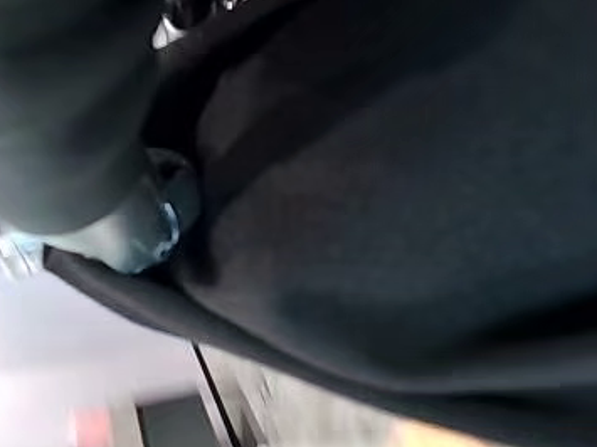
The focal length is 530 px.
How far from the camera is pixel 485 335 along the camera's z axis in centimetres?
9.4

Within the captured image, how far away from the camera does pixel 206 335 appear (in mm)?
99

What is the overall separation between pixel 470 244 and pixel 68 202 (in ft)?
0.211

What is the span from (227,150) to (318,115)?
20mm

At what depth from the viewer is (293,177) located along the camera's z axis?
10.0 cm

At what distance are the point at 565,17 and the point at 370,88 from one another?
2.9cm

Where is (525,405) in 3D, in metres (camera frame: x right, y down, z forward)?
(0.035, 0.029, 0.092)

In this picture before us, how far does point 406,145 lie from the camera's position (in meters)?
0.093

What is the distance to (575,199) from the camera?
0.285 feet

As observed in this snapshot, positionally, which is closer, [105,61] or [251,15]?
[105,61]

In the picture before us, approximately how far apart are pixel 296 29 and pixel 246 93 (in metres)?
0.015

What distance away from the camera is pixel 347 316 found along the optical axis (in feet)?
0.316

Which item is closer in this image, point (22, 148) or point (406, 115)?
point (22, 148)

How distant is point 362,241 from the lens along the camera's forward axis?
0.096 meters

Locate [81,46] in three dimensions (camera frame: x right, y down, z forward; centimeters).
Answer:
(-2.6, -2.1, 5.9)

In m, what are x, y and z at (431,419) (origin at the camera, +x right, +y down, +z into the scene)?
(0.022, 0.033, 0.095)

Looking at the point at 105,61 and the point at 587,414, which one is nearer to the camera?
the point at 105,61

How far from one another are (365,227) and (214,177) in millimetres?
31

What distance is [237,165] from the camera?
10.5 centimetres

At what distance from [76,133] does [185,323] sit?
45 mm

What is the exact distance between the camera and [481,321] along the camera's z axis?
0.094 m
